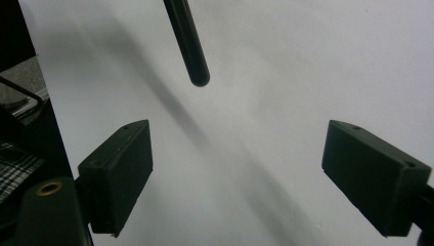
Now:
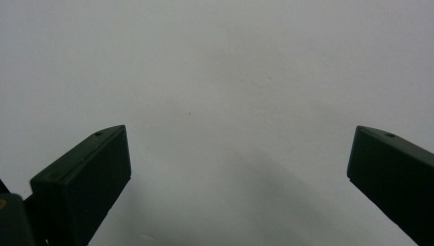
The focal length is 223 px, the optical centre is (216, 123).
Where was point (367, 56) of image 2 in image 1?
out of view
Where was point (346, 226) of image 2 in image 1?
out of view
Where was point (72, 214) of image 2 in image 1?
on the gripper
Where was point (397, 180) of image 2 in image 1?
on the gripper
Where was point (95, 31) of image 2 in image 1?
[252, 169]
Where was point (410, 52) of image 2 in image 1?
out of view
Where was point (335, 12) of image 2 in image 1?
out of view
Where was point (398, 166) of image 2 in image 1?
on the gripper
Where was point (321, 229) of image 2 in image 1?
out of view
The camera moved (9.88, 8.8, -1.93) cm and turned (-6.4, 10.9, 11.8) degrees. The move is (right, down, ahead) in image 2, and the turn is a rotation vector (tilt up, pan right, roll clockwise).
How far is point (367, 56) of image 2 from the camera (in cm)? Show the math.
Match in image 1: out of view, so can't triangulate
Depth by eye ≈ 16.3 cm
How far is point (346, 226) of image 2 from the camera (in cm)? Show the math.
Match in image 1: out of view, so can't triangulate
Depth by eye ≈ 12.8 cm
